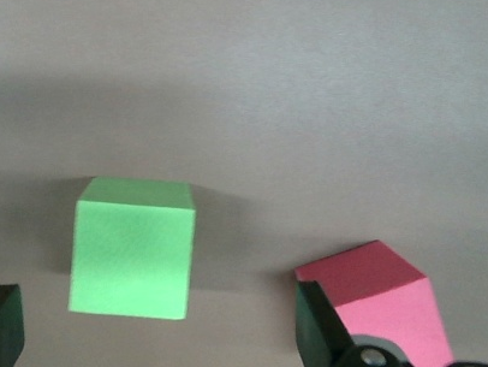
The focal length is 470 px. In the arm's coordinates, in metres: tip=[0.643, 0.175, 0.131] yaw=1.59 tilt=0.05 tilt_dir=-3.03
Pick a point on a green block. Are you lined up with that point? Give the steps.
Green block: pixel (132, 243)
Where the gripper would land: (168, 224)
Gap right in the picture ≈ -0.019 m
Gap up in the picture ≈ -0.010 m
Picture right, in the arm's axes = (cos(yaw), sin(yaw)) = (cos(1.59), sin(1.59)) = (-0.019, 1.000)
Picture up, in the arm's axes = (-sin(yaw), cos(yaw)) = (-1.000, -0.019)
Move = gap right × picture right + gap up × picture up = -0.019 × (-0.019, 1.000) + (-0.010) × (-1.000, -0.019) = (0.010, -0.019) m
New position = tip + move = (0.643, 0.175) + (0.010, -0.019) = (0.653, 0.156) m
Length of the move = √(0.010² + (-0.019)²) = 0.021 m
Lined up (within 0.02 m)? 0.021 ≥ 0.02, so no
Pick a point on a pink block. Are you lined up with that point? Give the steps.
Pink block: pixel (381, 296)
Where the gripper would land: (168, 224)
Gap right in the picture ≈ 0.111 m
Gap up in the picture ≈ -0.042 m
Picture right, in the arm's axes = (cos(yaw), sin(yaw)) = (cos(1.59), sin(1.59)) = (-0.019, 1.000)
Picture up, in the arm's axes = (-sin(yaw), cos(yaw)) = (-1.000, -0.019)
Move = gap right × picture right + gap up × picture up = 0.111 × (-0.019, 1.000) + (-0.042) × (-1.000, -0.019) = (0.040, 0.112) m
New position = tip + move = (0.643, 0.175) + (0.040, 0.112) = (0.683, 0.287) m
Length of the move = √(0.040² + 0.112²) = 0.119 m
Lined up (within 0.02 m)? 0.119 ≥ 0.02, so no
